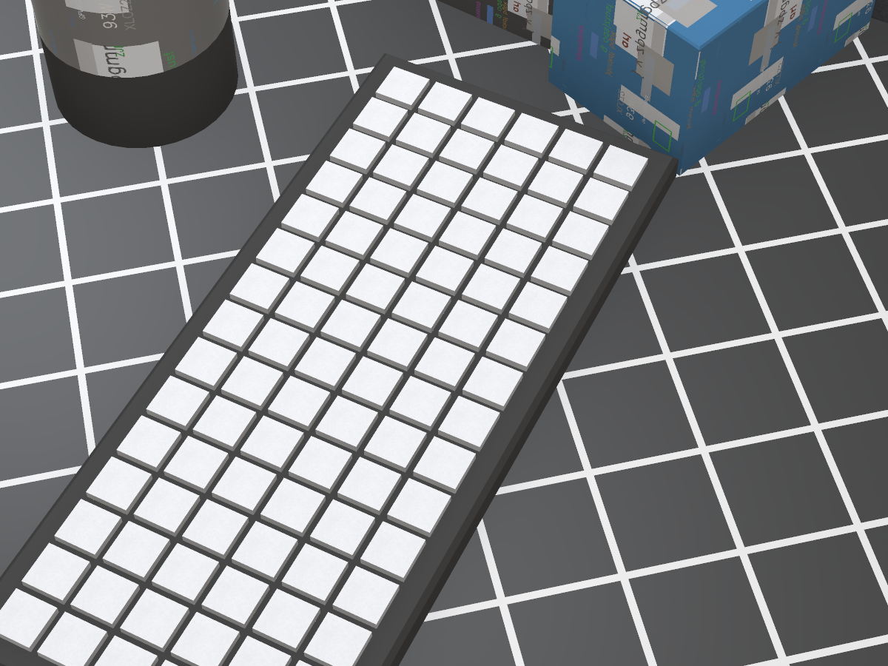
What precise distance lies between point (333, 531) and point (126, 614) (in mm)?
73

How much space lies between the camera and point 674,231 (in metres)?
0.705

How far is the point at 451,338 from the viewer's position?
655 mm

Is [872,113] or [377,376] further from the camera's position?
[872,113]

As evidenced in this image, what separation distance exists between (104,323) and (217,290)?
4.6cm

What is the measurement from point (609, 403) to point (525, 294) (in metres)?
0.050

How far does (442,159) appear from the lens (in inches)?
27.80

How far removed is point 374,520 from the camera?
1.999ft

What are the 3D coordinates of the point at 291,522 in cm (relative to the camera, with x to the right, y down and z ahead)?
(-5.1, 6.3, 60.7)

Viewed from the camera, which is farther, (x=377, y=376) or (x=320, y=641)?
(x=377, y=376)

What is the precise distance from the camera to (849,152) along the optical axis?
2.394 ft

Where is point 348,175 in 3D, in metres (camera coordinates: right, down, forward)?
(-0.037, -0.060, 0.699)

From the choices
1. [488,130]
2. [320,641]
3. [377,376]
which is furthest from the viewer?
[488,130]

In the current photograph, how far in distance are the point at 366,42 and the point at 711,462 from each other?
245mm

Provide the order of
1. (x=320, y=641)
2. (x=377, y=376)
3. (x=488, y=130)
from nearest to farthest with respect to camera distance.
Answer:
(x=320, y=641), (x=377, y=376), (x=488, y=130)

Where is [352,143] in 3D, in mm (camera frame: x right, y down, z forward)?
(-36, -74, 709)

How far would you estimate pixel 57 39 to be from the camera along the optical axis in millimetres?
694

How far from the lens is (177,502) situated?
2.008 ft

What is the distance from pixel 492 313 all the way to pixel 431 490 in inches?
3.09

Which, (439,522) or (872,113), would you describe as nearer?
(439,522)

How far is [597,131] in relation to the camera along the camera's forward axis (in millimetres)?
717

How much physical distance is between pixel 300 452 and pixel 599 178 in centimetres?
16.6

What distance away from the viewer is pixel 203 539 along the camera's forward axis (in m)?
0.603
